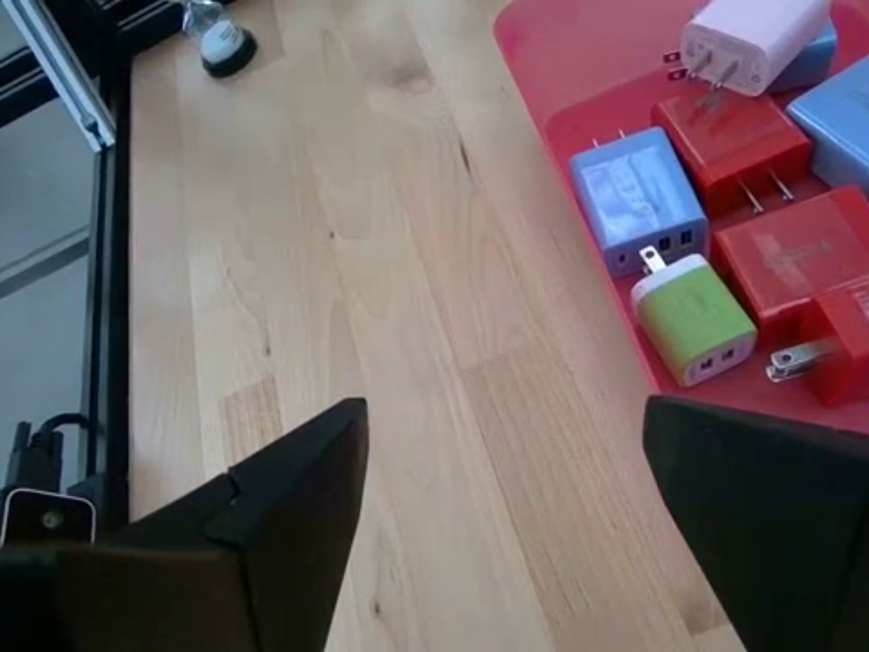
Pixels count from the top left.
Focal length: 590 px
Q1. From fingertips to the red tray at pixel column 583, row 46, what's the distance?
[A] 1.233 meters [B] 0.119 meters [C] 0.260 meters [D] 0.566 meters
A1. [C] 0.260 meters

